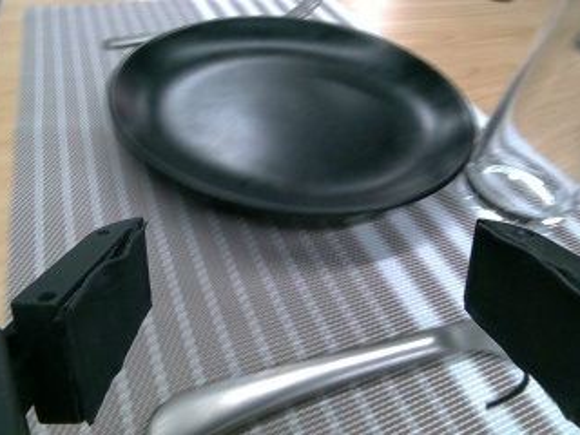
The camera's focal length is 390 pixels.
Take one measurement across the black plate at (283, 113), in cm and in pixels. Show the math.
Physical span ≈ 19.8 cm
Opposite edges: (109, 93), (472, 139)
Span in the image = √((472 − 109)² + (139 − 93)²) = 366 px
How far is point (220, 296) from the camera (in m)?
0.16
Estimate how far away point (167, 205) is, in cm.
19.6
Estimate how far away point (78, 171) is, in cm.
20.7
